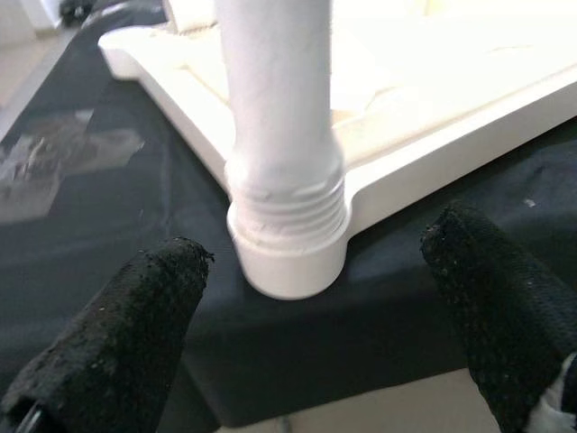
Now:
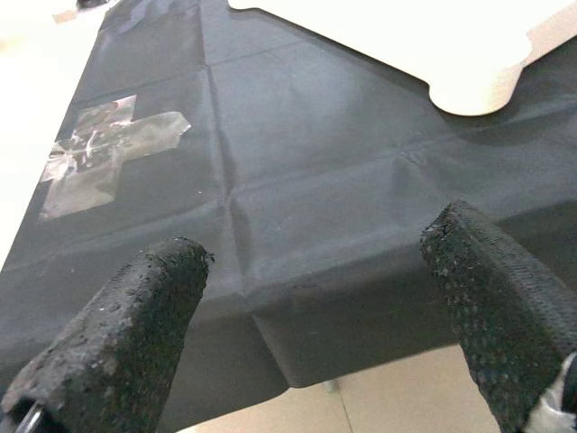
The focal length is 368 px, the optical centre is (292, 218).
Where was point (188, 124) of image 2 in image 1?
[141, 144]
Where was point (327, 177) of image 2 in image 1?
hidden
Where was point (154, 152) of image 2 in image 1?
[101, 168]
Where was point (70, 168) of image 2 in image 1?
[7, 177]
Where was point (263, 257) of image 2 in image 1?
hidden
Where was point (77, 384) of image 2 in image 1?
on the gripper
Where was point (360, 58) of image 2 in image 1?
hidden
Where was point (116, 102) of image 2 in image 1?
[71, 115]
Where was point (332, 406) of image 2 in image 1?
out of view
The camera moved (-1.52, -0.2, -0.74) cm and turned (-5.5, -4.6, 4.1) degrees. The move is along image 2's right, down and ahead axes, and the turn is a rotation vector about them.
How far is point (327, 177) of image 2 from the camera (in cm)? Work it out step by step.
Same point in image 1: hidden, so can't triangulate
Estimated depth ~ 22.6 cm
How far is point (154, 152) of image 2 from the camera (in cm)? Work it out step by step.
Same point in image 1: (101, 168)
Lens distortion: small
With the camera's turn undone = (101, 168) rotated by (5.5, 4.6, -4.1) degrees = (130, 147)
Parallax in x = 130 - 154 = -24 px
Pixels from centre = 130 - 292 = -162 px
Depth = (focal length * move right - pixels from centre * move ahead) / parallax = (368 * (-1.52) - (-162) * (-0.74)) / (-24) = (-559.36 - 119.88) / (-24) = -679.24 / (-24) = 28.3 cm
